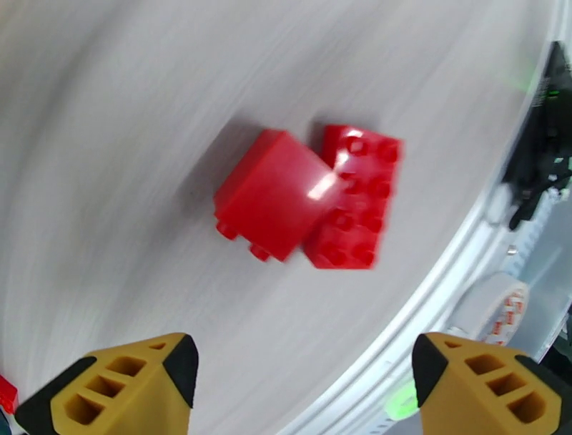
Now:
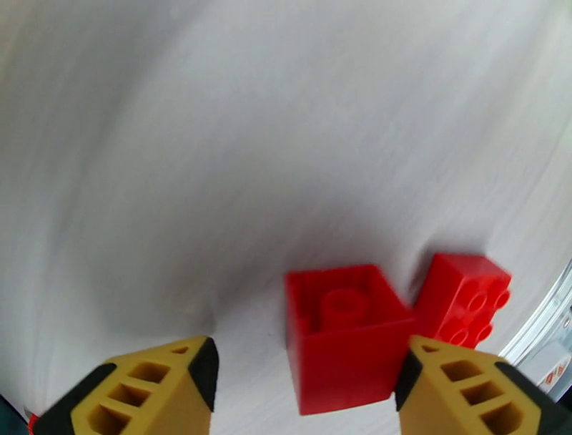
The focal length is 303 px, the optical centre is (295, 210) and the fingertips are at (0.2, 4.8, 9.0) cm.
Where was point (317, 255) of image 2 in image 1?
[225, 117]
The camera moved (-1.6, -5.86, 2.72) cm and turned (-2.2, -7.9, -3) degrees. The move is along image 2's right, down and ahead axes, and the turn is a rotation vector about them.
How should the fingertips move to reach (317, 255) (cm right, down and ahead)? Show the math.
Same point in image 1: (225, 117)
Lens distortion: small
With the camera's turn undone = (225, 117) rotated by (2.2, 7.9, 3) degrees = (272, 104)
Parallax in y = 104 − 255 = -151 px
Pixels from centre = 104 − 210 = -106 px
Depth = (focal length × move down − pixels from centre × move ahead) / parallax = (303 × (-5.86) − (-106) × 2.72) / (-151) = (-1775.58 − (-288.32)) / (-151) = -1487.26 / (-151) = 9.8 cm
Right of the camera = (x − centre x) × depth / focal length = (317 − 295) × 9.8 / 303 = 0.7 cm
Down from the camera = (y − centre y) × depth / focal length = (255 − 210) × 9.8 / 303 = 1.5 cm
From the fingertips = (right, down, depth) − fingertips = (0.7, 1.5, 9.8) − (0.2, 4.8, 9.0) = (0.5, -3.3, 0.8) cm
Between the fingers? no
